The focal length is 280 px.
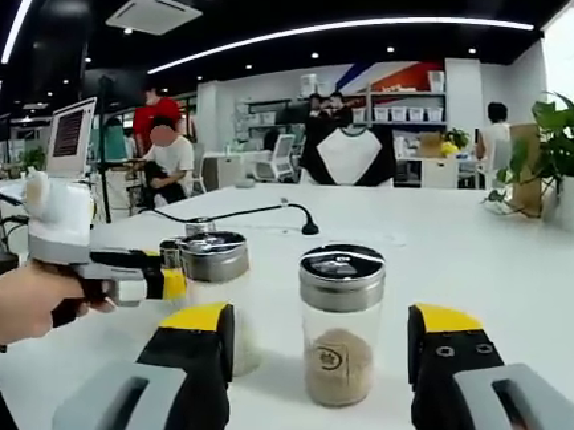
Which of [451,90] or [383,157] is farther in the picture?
[451,90]

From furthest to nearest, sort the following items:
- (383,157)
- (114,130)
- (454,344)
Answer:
(114,130)
(383,157)
(454,344)

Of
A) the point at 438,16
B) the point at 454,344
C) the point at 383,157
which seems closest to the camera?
the point at 454,344

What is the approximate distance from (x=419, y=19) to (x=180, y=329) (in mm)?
3914

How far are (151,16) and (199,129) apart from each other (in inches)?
135.72

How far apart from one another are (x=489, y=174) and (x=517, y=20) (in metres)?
2.65

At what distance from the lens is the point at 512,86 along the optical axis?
337.8cm

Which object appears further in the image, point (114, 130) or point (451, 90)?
point (451, 90)

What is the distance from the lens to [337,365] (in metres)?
0.16

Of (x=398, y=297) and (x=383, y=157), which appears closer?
(x=398, y=297)

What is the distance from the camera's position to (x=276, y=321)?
29.9 cm

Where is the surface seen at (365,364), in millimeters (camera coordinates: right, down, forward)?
(49, 104, 167)

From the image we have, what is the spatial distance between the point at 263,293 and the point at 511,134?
0.85 m

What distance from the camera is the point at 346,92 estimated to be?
4822 mm

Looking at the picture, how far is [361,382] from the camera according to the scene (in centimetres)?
17.0

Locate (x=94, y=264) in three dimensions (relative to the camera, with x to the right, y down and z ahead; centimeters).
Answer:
(-17.9, 5.1, 21.2)

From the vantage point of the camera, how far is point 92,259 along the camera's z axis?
0.727 ft

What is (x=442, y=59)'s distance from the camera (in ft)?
12.88

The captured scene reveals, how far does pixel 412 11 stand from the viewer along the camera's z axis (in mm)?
2783

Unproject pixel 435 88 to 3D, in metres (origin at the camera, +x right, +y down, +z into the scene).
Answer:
(2.519, -2.140, 3.945)

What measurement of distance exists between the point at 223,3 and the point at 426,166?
10.239 ft

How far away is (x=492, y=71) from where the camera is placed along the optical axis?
11.654 ft

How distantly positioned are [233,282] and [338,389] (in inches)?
4.28
